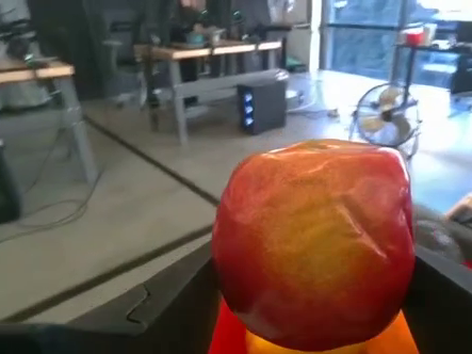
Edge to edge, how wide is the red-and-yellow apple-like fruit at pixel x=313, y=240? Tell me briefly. The true width of the red-and-yellow apple-like fruit at pixel x=313, y=240 is 2.0 inches.
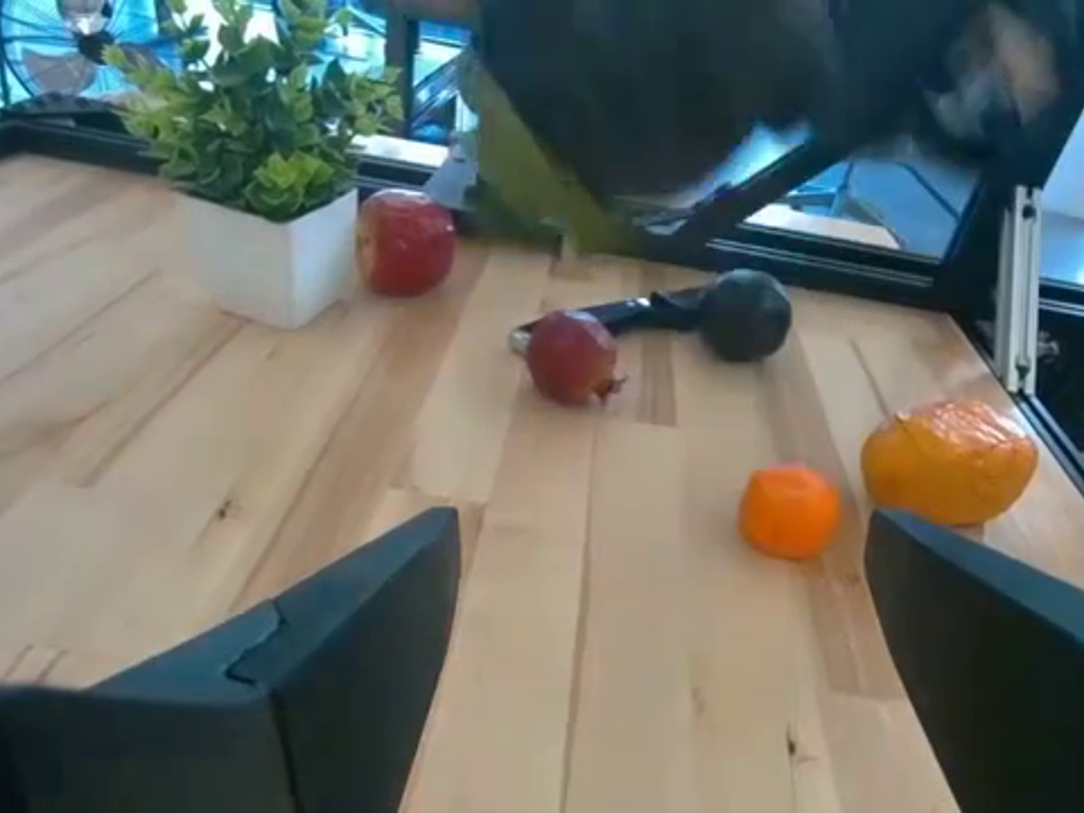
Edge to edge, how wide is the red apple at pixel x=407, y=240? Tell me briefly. The true width of the red apple at pixel x=407, y=240 is 2.3 inches.
